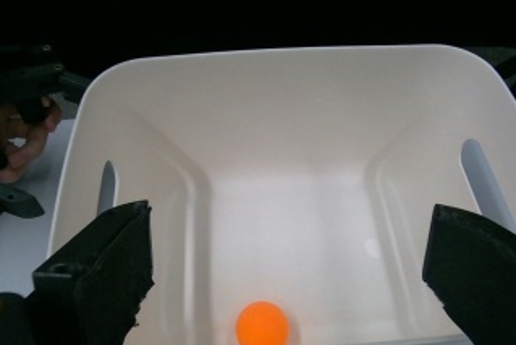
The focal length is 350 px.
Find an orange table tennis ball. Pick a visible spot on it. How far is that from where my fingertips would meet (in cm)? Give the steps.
Where the fingertips would meet: at (281, 214), depth: about 11.2 cm
Orange table tennis ball: at (262, 327), depth: about 26.8 cm
Forward = object depth - fingertip depth = 26.8 - 11.2 = 15.6 cm
Right of the fingertips: about -0.2 cm
Down from the fingertips: about 9.5 cm
Straight-line distance = sqrt(forward^2 + right^2 + down^2) = sqrt(15.6^2 + (-0.2)^2 + 9.5^2) = 18.3 cm
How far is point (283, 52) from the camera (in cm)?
22.9
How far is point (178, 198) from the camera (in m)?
0.33
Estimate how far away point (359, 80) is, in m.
0.25
